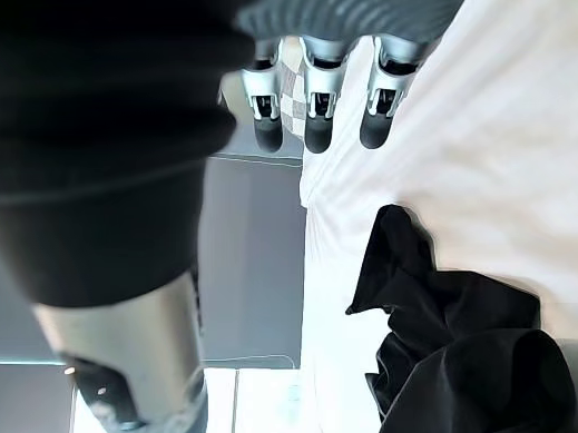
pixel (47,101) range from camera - 4 centimeters
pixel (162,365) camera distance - 7 centimeters
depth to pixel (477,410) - 15 centimeters
